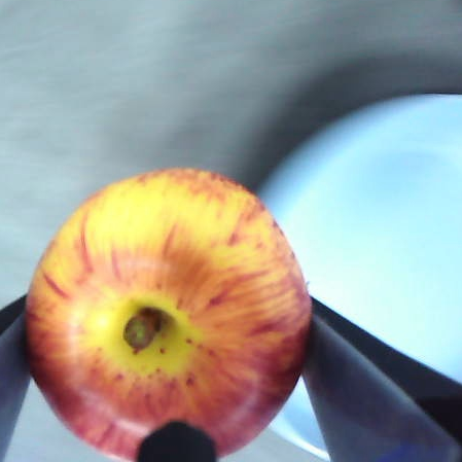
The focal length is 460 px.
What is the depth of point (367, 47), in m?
0.225
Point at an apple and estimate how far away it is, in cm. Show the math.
Pixel: (169, 299)
Endpoints: (25, 319), (310, 306)
Apparent size = sqrt((310 - 25)^2 + (319 - 306)^2) = 285 px
True size: about 6.6 cm
Depth = focal length * true size / apparent size = 460 * 6.6 / 285 = 10.7 cm
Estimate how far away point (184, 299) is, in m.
0.099
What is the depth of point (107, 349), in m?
0.101
